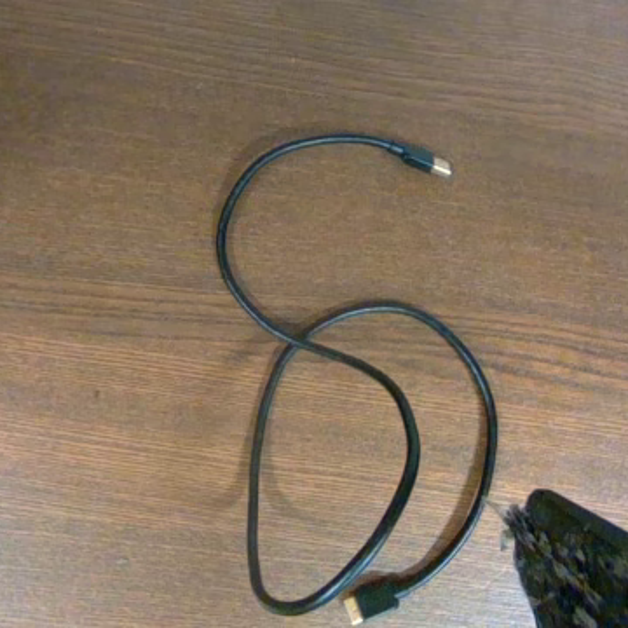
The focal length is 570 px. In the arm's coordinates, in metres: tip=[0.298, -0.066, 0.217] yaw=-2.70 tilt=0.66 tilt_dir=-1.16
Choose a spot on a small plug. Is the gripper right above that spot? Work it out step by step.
Small plug: pixel (372, 600)
Spot straight below the gripper: (245, 458)
Error right in the image ≈ 0.070 m
Error up in the image ≈ -0.074 m
Image right, in the arm's axes = (cos(yaw), sin(yaw)) = (cos(-2.70), sin(-2.70)) = (-0.904, -0.427)
Image up, in the arm's axes = (-sin(yaw), cos(yaw)) = (0.427, -0.904)
Move = error right * image right + error up * image up = 0.070 * (-0.904, -0.427) + (-0.074) * (0.427, -0.904) = (-0.095, 0.037) m
New position = tip + move = (0.298, -0.066) + (-0.095, 0.037) = (0.203, -0.029) m
Length of the move = sqrt((-0.095)^2 + 0.037^2) = 0.102 m
Lined up (within 0.02 m)? 0.102 >= 0.02, so no
